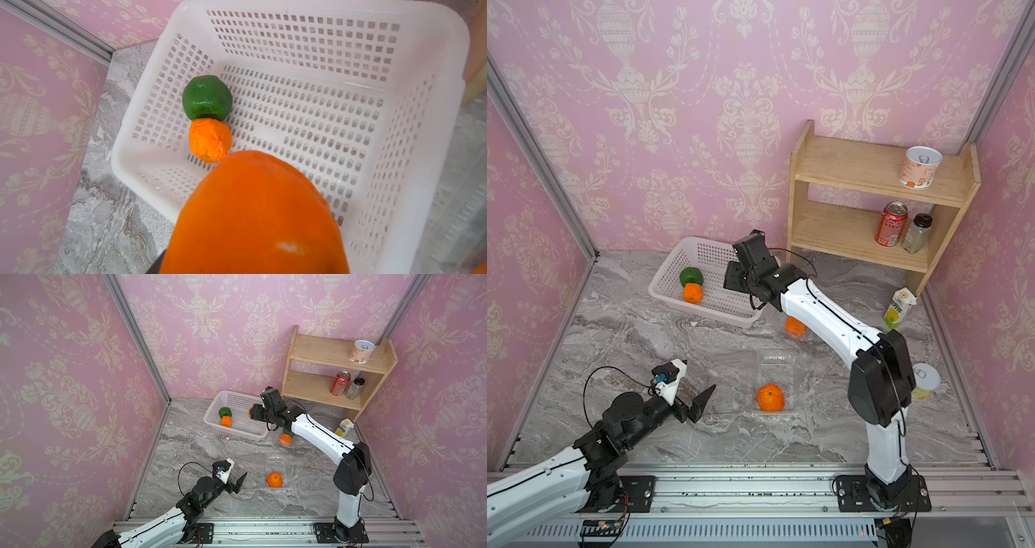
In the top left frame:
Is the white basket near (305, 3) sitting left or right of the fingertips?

right

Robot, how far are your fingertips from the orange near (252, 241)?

33 millimetres

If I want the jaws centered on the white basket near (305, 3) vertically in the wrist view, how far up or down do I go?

91 millimetres up

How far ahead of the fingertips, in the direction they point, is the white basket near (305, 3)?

223 millimetres

